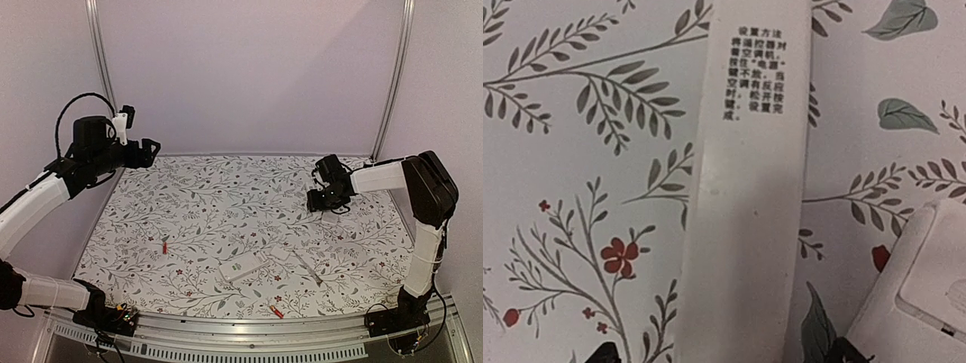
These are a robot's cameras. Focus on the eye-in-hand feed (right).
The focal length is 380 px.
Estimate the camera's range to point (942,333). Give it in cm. 9.6
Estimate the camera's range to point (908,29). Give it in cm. 12.2
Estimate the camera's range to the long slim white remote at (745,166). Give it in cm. 9.5
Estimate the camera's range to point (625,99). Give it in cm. 12.5
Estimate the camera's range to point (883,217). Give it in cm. 11.6
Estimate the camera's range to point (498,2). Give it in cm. 13.3
